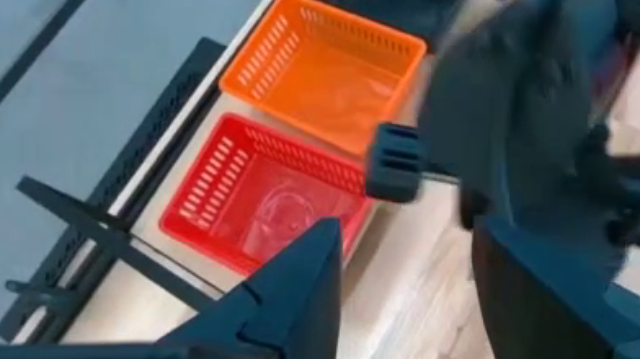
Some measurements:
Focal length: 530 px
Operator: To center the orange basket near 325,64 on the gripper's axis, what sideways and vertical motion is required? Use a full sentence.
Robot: The alignment correction needed for the orange basket near 325,64 in gripper coordinates is 1.7 inches left and 1.8 inches down.
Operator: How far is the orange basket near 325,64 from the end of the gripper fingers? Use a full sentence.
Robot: The straight-line distance between the gripper tips and the orange basket near 325,64 is 17.1 inches.
